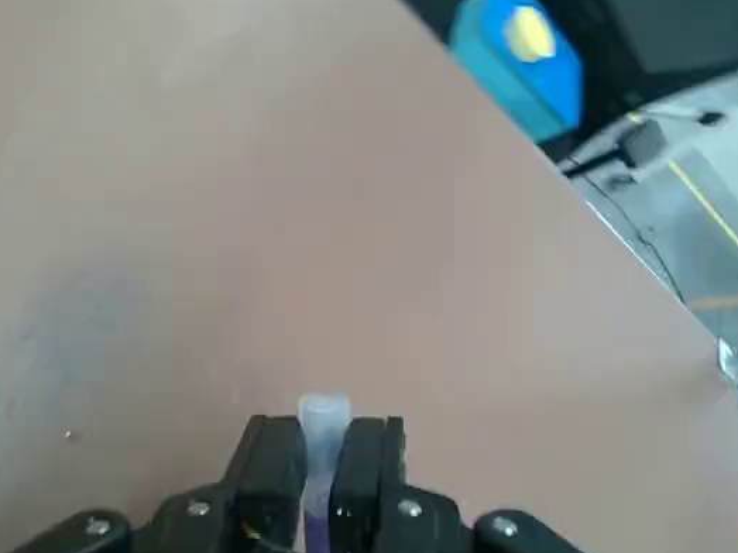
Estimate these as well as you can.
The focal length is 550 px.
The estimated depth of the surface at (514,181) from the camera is 0.656 m.
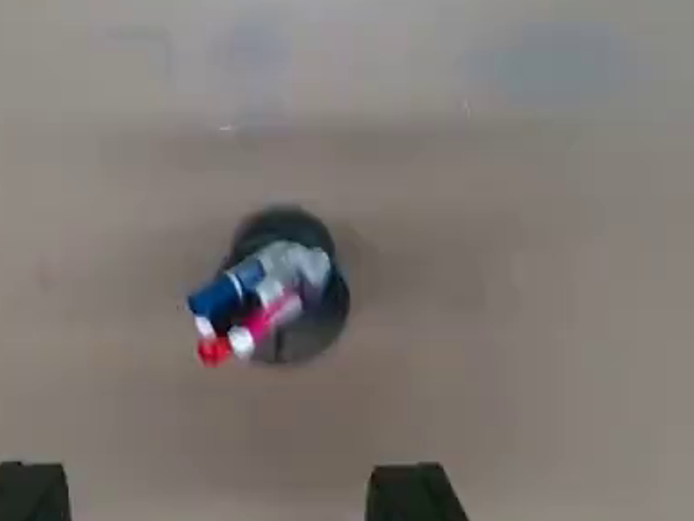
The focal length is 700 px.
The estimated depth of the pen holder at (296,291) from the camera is 0.480 m.
